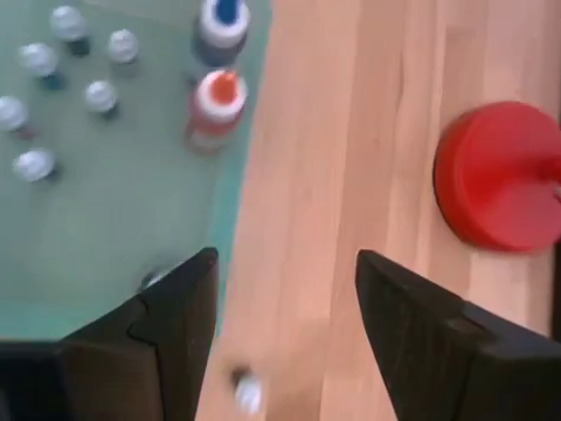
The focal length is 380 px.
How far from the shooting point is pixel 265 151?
0.321 meters

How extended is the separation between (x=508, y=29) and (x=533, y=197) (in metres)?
0.178

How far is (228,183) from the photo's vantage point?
1.014 feet

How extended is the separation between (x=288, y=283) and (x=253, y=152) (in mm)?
113

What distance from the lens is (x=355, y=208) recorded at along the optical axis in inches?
13.43

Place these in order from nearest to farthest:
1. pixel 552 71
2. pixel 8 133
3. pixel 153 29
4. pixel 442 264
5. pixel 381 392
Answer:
1. pixel 8 133
2. pixel 153 29
3. pixel 381 392
4. pixel 442 264
5. pixel 552 71

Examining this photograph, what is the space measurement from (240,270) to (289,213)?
63mm

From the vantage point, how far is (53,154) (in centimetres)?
27.1

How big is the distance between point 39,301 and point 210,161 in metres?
0.164

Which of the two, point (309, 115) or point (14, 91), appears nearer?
point (14, 91)

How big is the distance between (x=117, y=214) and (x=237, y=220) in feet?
0.307

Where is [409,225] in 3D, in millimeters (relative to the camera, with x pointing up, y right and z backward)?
(-13, 116, -356)

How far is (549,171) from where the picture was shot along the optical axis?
365 millimetres

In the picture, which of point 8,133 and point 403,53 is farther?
point 403,53

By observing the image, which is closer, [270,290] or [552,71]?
[270,290]

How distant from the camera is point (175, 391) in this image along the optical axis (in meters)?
0.069

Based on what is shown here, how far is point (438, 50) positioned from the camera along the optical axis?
1.244 feet

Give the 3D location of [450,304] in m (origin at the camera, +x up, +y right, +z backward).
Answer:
(-0.017, 0.031, -0.073)

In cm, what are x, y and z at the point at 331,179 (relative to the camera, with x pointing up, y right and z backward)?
(2.7, 4.3, -33.6)

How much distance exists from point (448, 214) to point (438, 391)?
12.58 inches

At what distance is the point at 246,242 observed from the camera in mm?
310

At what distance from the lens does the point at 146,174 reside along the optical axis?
0.953ft

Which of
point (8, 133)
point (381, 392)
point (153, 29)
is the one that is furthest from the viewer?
point (381, 392)
